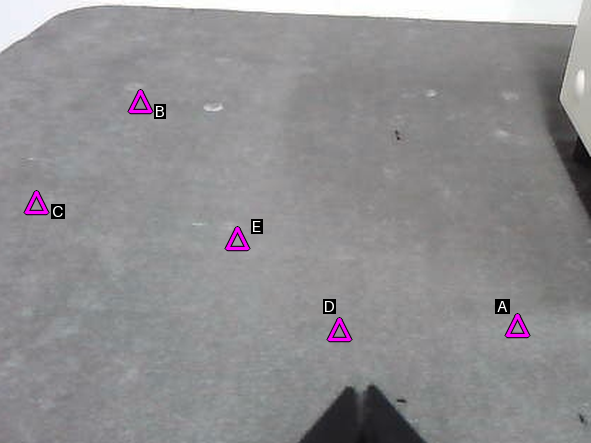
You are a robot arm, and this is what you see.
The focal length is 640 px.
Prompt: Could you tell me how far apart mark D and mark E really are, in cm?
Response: about 9.1 centimetres

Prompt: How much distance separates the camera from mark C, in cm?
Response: about 39.4 centimetres

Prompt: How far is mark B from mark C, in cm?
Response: about 14.7 centimetres

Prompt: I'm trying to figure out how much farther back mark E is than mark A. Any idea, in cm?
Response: about 6.3 centimetres

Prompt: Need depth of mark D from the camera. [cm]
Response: about 29.8 centimetres

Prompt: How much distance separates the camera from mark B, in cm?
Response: about 51.3 centimetres

